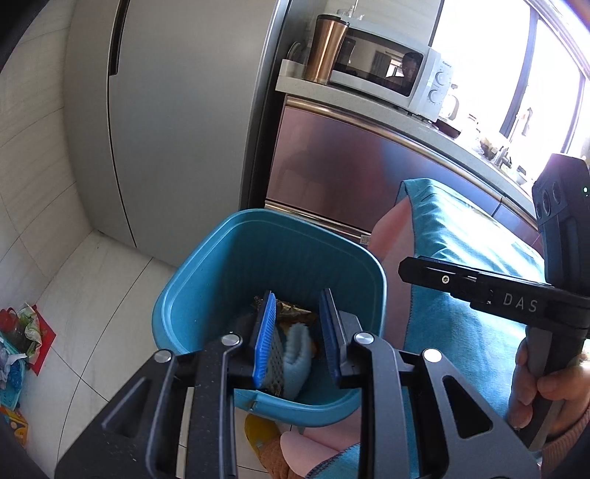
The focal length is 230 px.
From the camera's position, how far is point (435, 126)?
61.1 cm

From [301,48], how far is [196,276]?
633mm

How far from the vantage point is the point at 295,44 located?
44.8cm

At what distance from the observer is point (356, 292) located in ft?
0.867

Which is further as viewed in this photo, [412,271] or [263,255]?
[263,255]

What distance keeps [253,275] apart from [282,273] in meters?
0.041

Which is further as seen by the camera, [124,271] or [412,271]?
[124,271]

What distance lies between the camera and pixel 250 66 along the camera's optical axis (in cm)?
36.2

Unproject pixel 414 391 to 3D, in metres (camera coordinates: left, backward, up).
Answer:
(-0.043, -0.062, -0.057)

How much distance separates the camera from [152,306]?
76.3 cm

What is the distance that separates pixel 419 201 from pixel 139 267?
42.76 inches

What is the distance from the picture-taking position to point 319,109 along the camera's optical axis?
19.18 inches

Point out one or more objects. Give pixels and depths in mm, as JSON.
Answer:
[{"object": "copper tumbler", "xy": [326, 48], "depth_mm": 411}]

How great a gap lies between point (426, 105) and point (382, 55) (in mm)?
216

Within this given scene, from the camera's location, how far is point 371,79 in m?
0.553

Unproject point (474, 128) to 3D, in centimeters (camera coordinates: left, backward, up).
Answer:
(-89.7, -78.3, 55.8)

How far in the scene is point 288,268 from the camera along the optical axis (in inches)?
11.66

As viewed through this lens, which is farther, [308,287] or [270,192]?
[270,192]
